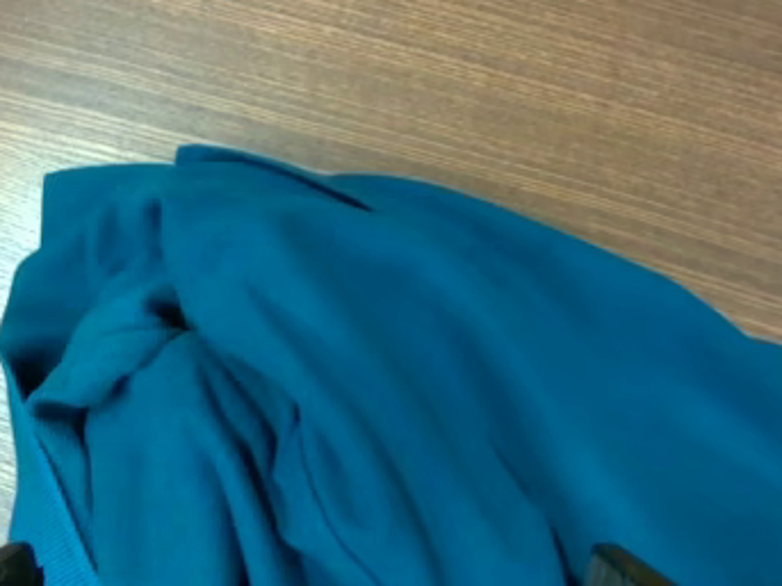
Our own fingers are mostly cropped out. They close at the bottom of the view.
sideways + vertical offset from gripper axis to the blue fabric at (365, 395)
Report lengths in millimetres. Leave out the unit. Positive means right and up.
+17, -68
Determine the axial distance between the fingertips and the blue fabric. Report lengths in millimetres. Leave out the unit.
153
